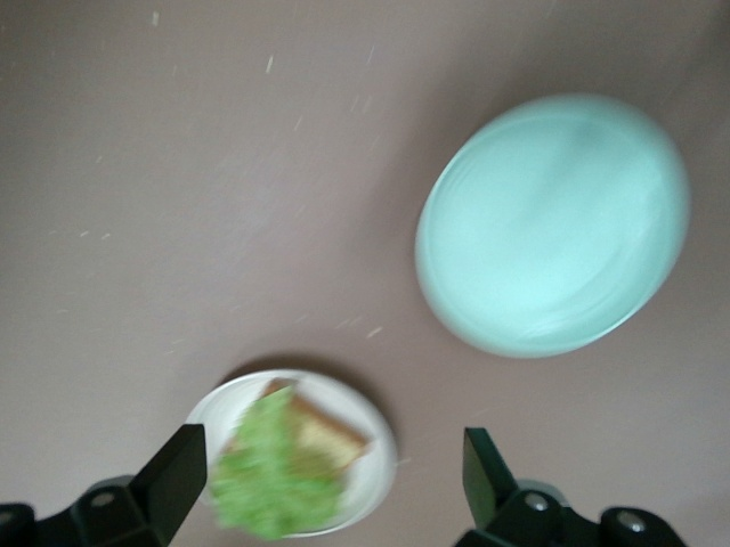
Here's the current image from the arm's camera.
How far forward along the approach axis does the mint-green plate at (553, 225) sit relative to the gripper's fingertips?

0.204 m

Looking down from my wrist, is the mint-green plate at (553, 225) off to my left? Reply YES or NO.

NO

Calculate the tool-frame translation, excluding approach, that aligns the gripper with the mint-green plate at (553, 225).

right 0.164 m, up 0.078 m

